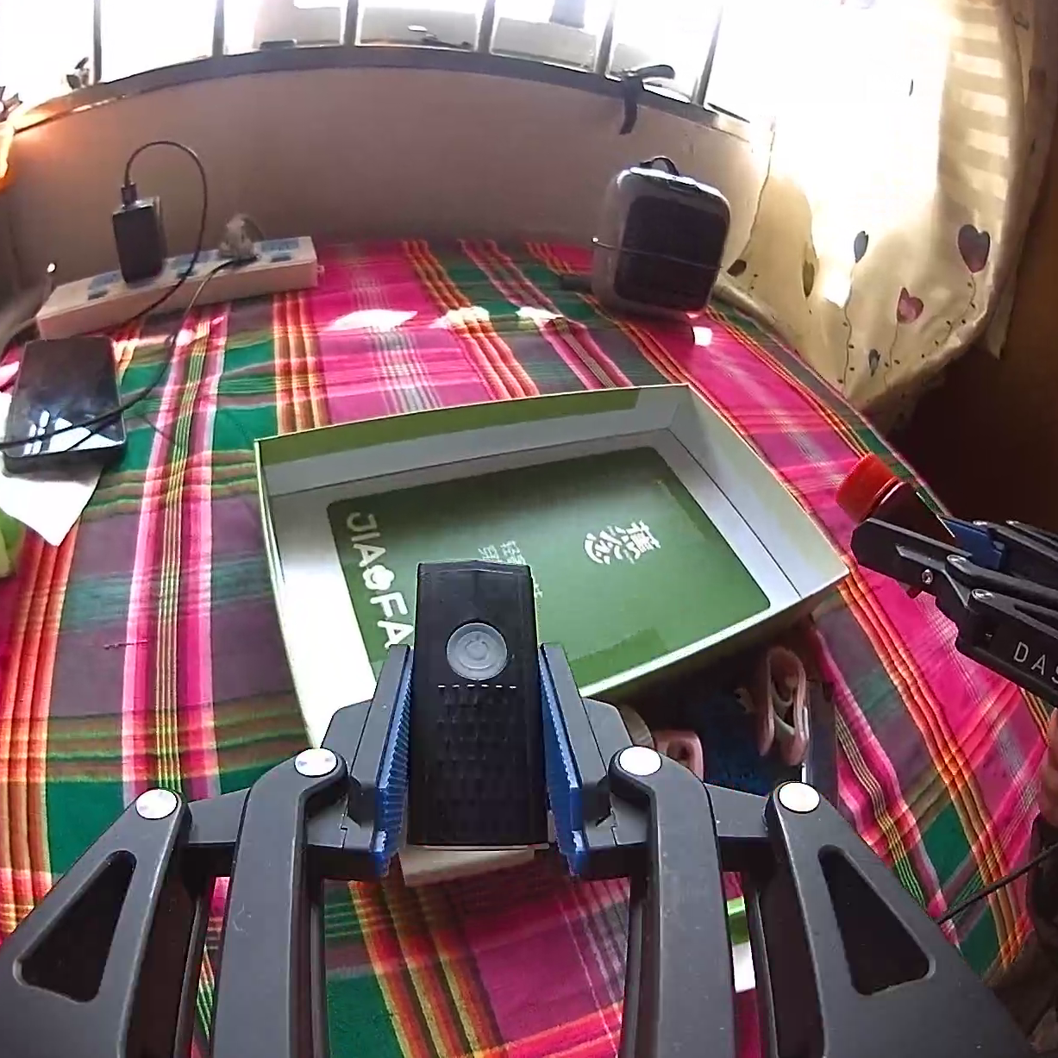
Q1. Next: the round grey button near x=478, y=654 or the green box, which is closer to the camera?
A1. the round grey button

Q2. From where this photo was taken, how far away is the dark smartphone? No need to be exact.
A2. approximately 0.26 m

